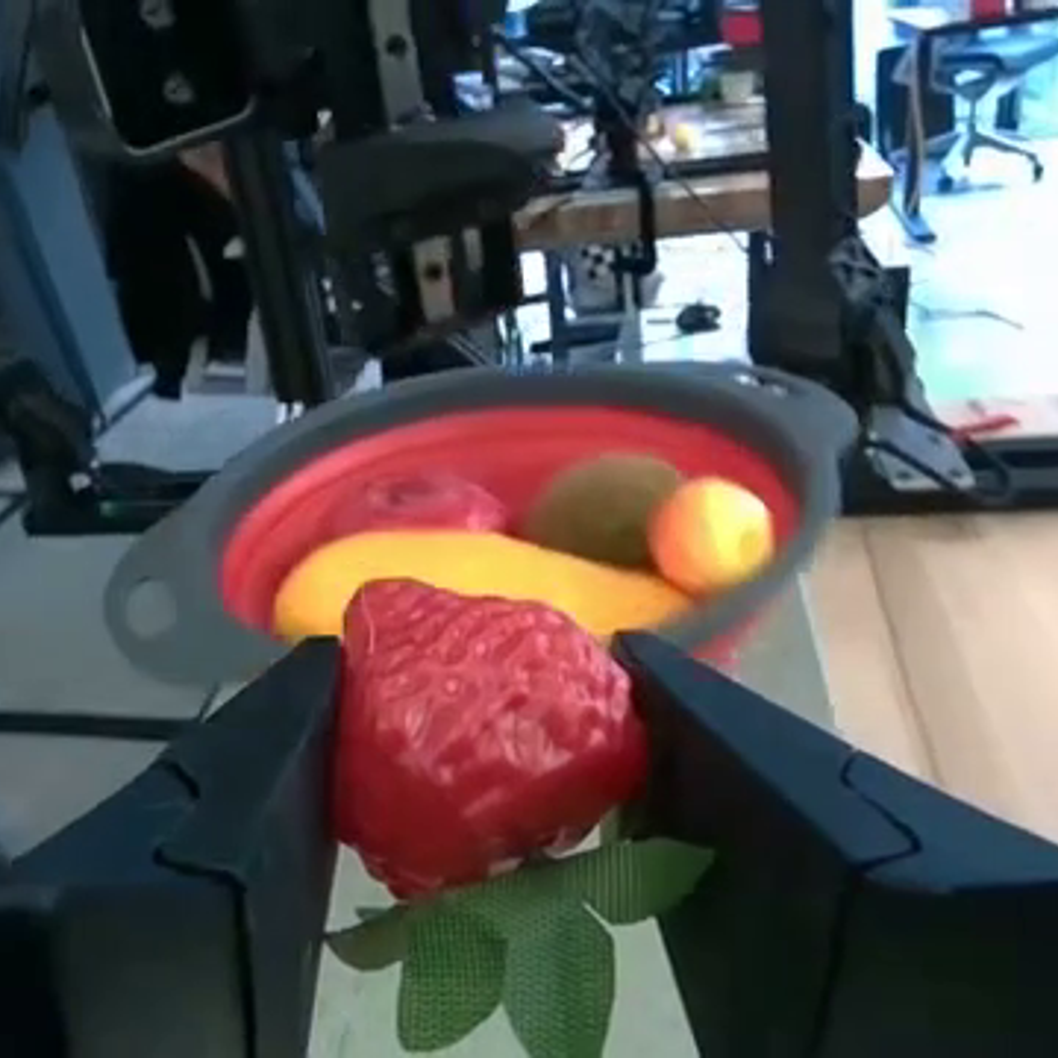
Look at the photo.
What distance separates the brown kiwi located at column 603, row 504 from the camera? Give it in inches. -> 11.5
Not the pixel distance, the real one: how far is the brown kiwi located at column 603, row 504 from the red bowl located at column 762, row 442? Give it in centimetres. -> 6.3
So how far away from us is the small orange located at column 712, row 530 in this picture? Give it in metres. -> 0.237
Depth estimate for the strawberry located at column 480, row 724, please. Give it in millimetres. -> 90
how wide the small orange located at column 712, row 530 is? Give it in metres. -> 0.030
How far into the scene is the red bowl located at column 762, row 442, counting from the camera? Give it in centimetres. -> 31.2
